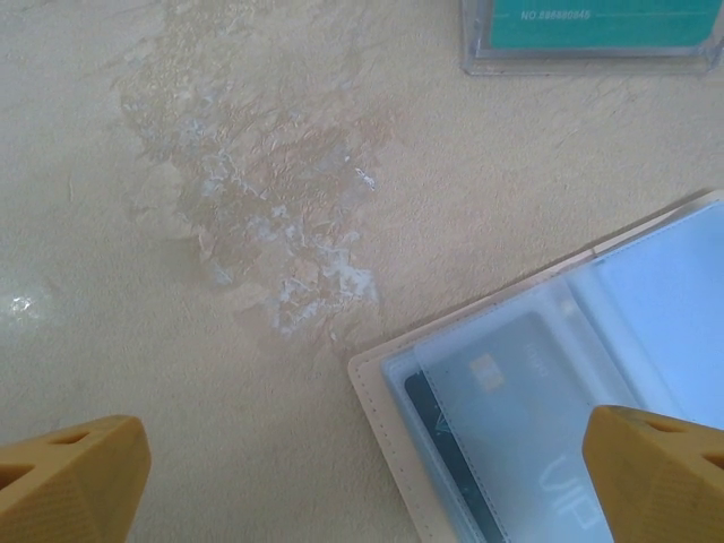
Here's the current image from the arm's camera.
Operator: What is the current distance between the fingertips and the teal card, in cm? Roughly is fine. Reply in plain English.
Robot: 18 centimetres.
